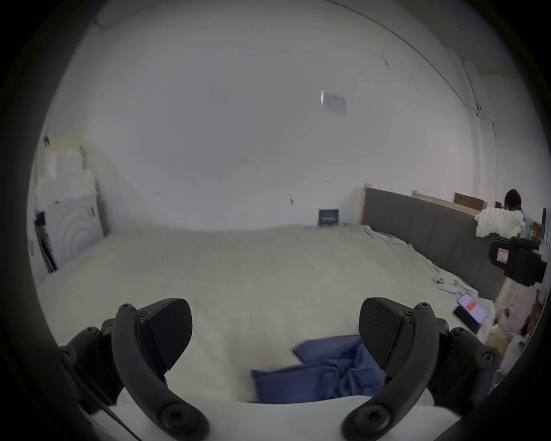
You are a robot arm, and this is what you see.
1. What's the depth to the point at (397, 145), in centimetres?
118.8
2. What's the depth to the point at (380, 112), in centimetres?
107.0
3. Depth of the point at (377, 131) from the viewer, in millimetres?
1122
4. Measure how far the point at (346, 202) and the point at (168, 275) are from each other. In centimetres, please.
128.3
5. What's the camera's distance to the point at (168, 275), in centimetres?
52.7
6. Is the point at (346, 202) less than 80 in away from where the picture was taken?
Yes
